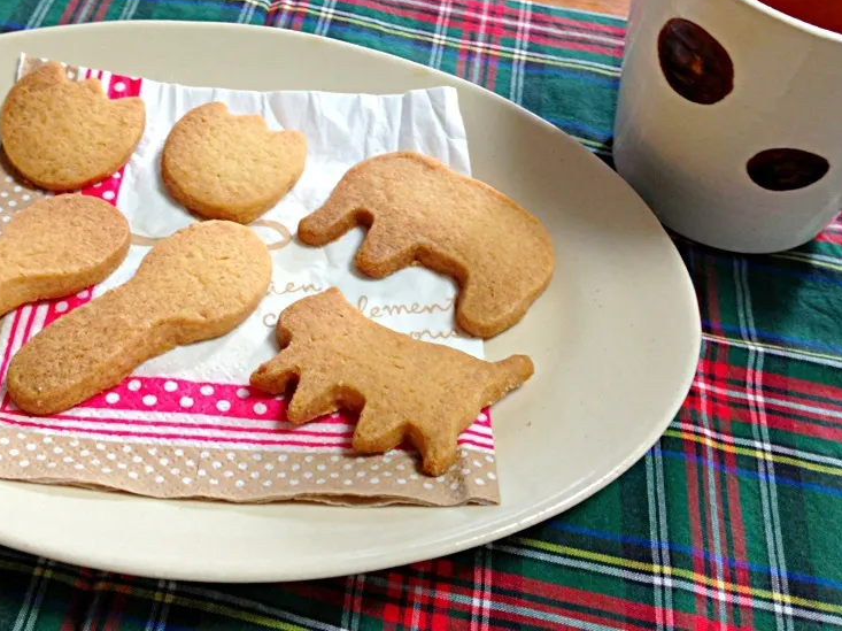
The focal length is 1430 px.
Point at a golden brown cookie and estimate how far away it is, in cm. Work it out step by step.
Position in the image: (381, 378)
Endpoints: (278, 353), (483, 408)
Apparent span = sqrt((483 - 278)^2 + (408 - 353)^2) = 212 px
Physical span ≈ 5.6 cm
Depth = focal length * physical span / apparent span = 1430 * 5.6 / 212 = 37.8 cm
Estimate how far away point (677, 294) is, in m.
0.403
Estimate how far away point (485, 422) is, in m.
0.380
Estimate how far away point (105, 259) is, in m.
0.403
